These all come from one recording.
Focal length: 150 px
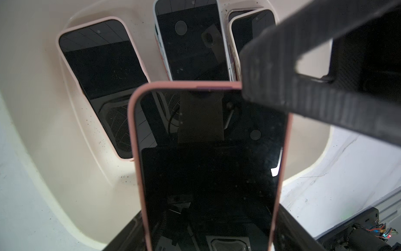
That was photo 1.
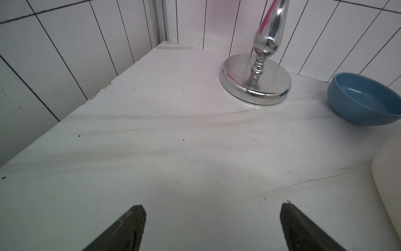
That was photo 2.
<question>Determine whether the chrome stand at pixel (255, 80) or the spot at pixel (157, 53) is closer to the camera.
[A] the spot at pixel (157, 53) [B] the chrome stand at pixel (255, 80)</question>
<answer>B</answer>
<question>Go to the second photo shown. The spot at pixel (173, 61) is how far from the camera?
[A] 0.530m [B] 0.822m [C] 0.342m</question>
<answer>C</answer>
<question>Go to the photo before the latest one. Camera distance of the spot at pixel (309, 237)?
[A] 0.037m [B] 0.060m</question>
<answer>B</answer>
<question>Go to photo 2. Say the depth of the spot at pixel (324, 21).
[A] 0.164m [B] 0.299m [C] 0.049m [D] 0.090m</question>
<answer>B</answer>
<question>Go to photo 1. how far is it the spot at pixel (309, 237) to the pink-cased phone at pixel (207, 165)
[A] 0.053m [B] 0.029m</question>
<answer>A</answer>
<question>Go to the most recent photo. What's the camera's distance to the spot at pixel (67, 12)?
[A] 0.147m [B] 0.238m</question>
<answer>B</answer>
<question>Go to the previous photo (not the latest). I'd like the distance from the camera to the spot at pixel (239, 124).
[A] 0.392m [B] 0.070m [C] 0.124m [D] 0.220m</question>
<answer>B</answer>
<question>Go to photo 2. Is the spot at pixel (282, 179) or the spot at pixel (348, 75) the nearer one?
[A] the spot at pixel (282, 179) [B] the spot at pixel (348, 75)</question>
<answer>A</answer>
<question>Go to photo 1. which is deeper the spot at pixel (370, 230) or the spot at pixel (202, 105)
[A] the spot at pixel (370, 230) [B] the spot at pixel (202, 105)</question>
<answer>A</answer>
